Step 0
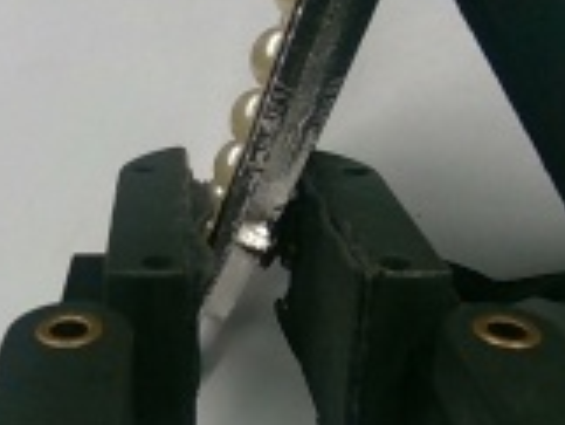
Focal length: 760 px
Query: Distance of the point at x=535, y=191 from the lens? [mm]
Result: about 216 mm
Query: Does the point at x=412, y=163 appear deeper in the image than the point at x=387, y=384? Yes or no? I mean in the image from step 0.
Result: yes
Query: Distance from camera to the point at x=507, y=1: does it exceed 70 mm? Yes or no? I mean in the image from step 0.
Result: yes
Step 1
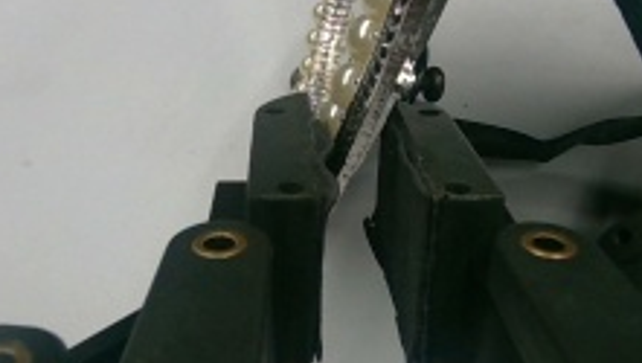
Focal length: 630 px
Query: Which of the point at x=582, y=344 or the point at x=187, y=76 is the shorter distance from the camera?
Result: the point at x=582, y=344
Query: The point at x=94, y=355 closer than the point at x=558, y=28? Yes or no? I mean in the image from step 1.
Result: yes
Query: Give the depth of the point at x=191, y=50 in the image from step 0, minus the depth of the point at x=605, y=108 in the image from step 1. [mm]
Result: 89 mm
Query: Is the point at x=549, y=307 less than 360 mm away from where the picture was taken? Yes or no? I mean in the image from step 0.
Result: yes
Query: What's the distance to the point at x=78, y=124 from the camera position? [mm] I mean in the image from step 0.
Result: about 258 mm
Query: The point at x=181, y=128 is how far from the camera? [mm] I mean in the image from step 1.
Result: about 212 mm
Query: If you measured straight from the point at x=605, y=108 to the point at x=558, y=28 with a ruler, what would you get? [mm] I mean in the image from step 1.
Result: about 38 mm
